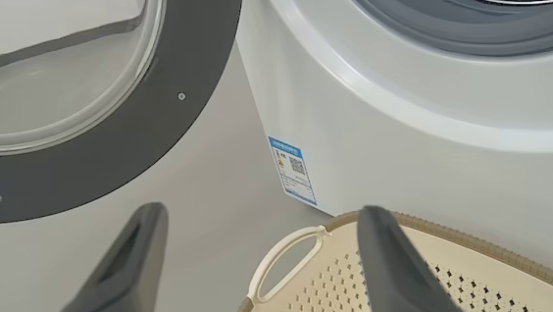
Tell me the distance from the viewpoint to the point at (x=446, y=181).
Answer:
approximately 474 mm
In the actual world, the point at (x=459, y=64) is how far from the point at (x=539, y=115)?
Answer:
approximately 73 mm
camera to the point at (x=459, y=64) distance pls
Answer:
approximately 409 mm
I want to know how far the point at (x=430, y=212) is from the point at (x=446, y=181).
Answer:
approximately 57 mm
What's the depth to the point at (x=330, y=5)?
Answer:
approximately 465 mm
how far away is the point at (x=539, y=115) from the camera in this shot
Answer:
approximately 383 mm
